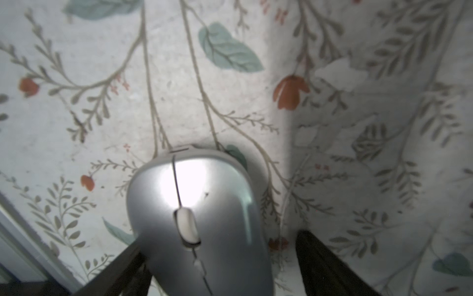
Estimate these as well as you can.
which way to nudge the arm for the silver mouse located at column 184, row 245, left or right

left

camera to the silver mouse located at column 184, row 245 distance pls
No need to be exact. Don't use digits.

seven centimetres

